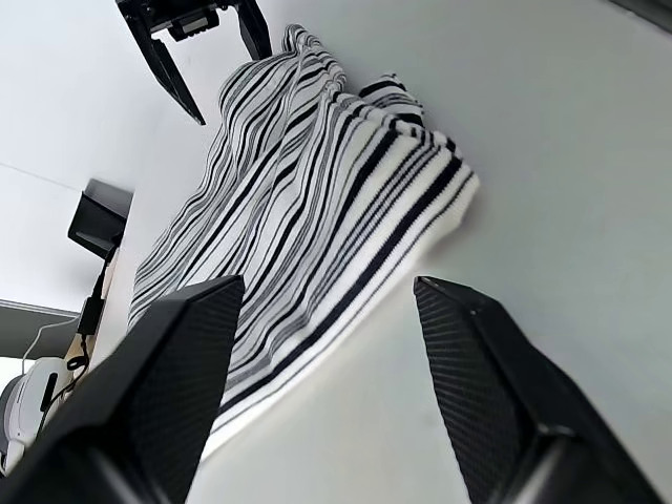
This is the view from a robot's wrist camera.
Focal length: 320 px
The surface at column 205, row 269 — depth? Roughly 0.248 metres.
Which one's further back, the surface at column 308, row 256 or the surface at column 374, row 299? The surface at column 308, row 256.
Which sits closer to the camera, the surface at column 289, row 167 or the surface at column 387, row 284, in this frame? The surface at column 387, row 284.
How far from the surface at column 387, row 284 is the surface at column 308, row 256? Roughly 0.043 metres.
Distance of the surface at column 276, row 218 from the lens? Roughly 0.178 metres.
Length of the straight line joining the surface at column 339, row 261 and the surface at column 374, row 299? Roughly 0.021 metres.
From where this photo was taken, how far away is the surface at column 339, row 261? Roughly 0.131 metres.
